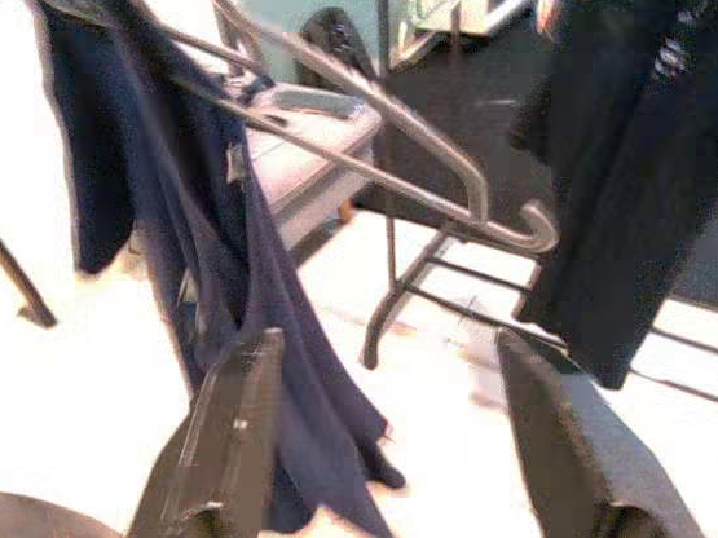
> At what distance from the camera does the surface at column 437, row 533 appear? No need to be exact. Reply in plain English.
The surface at column 437, row 533 lies at roughly 84 centimetres from the camera.
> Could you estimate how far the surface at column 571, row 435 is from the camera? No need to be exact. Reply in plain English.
In this image, the depth of the surface at column 571, row 435 is roughly 8 centimetres.
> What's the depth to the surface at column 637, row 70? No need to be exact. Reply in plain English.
The range from the camera to the surface at column 637, row 70 is 51 centimetres.
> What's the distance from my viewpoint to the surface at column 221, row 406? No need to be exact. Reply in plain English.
Measured from the camera, the surface at column 221, row 406 is 8 centimetres away.
